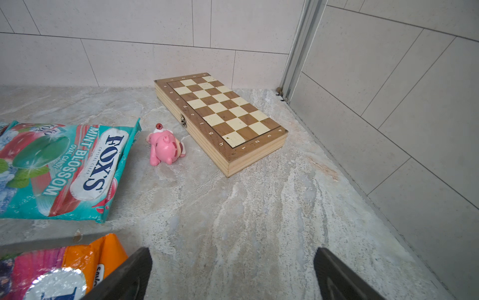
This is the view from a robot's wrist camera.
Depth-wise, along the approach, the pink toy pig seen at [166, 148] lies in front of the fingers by 5 in.
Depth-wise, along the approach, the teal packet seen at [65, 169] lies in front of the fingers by 4 in.
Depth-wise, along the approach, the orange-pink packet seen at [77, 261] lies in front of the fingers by 1 in.
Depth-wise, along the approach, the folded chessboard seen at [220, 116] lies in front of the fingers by 9 in.
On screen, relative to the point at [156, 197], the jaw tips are lower.
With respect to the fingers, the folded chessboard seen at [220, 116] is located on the left.
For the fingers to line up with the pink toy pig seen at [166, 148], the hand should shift 3 in to the left.
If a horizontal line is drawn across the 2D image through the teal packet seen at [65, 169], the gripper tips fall below it.
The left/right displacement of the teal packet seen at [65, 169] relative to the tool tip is 7 in to the left.
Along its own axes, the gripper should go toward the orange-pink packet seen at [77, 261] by 5 in to the left and 2 in down.
